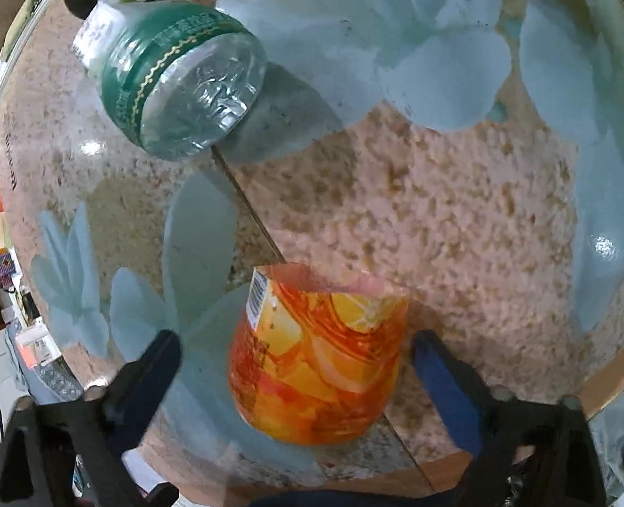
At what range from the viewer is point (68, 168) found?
6.35 inches

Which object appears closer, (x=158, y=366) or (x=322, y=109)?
(x=158, y=366)

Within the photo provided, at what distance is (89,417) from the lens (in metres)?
0.052

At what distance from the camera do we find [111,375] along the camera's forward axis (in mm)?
211

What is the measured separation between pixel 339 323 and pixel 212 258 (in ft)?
0.291

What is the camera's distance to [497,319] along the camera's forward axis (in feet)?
0.401

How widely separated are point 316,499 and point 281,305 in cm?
21.6

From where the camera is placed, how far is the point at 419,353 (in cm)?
11.2

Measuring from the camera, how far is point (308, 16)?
0.345ft

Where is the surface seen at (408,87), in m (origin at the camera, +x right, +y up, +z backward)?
(0.043, 0.072, -0.107)

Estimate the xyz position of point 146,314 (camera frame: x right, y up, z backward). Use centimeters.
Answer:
(-11.3, -4.2, -17.2)

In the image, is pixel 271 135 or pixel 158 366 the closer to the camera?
pixel 158 366

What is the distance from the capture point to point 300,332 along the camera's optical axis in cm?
8.9

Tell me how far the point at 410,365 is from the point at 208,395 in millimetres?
138

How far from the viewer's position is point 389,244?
126mm

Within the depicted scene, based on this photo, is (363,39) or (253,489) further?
(253,489)

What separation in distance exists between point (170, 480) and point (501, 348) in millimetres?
398
